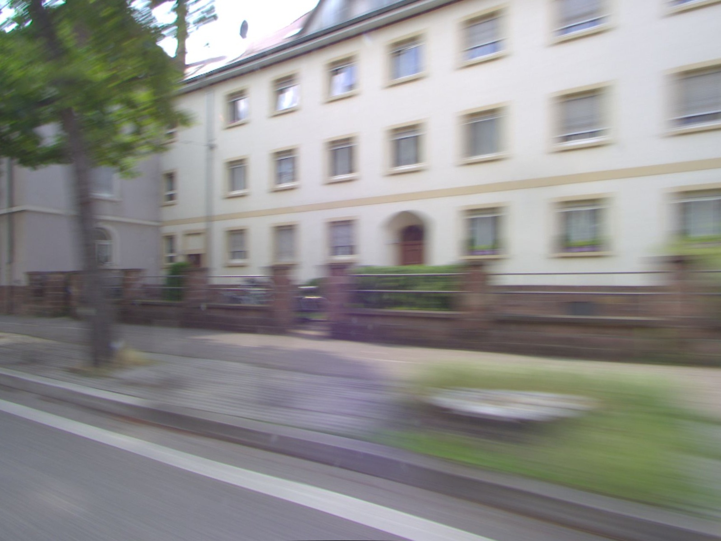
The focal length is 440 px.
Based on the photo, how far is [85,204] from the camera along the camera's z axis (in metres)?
6.99

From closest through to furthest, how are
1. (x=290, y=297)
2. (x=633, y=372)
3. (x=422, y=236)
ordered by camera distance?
(x=633, y=372) < (x=290, y=297) < (x=422, y=236)

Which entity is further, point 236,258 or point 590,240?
point 236,258

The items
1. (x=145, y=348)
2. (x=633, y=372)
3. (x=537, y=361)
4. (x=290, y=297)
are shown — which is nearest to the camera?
(x=633, y=372)

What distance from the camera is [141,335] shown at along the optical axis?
1075cm

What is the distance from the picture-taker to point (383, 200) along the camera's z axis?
15.9m

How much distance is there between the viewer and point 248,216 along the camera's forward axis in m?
19.1

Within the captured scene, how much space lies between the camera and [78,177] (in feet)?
23.1

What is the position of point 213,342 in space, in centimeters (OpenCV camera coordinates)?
(-322, 152, 954)

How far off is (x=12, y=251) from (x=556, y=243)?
66.2ft

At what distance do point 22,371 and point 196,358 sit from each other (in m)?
2.67

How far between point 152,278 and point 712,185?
855 inches

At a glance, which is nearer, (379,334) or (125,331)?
(379,334)

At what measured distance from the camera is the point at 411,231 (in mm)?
17698

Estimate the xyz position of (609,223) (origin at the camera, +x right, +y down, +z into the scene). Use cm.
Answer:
(684, -123, 1257)

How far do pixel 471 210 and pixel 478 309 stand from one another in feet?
22.3

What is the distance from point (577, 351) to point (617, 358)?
559 millimetres

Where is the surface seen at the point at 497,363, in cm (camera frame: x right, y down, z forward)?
(220, 144, 724)

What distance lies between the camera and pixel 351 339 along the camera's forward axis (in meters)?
9.48

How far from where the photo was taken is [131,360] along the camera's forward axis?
23.2 feet

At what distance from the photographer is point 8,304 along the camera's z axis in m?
17.2

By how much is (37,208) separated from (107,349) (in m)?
13.9

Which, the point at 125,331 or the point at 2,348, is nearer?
the point at 2,348
